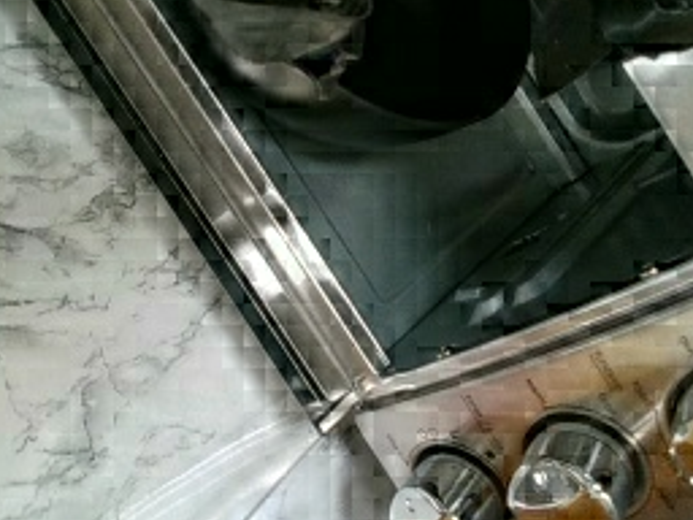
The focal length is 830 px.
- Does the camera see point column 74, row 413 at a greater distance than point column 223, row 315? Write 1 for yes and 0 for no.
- 0
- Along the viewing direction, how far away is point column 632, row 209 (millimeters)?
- 326 mm
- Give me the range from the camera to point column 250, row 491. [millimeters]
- 326 mm
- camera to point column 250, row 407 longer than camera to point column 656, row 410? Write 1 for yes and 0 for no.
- 1
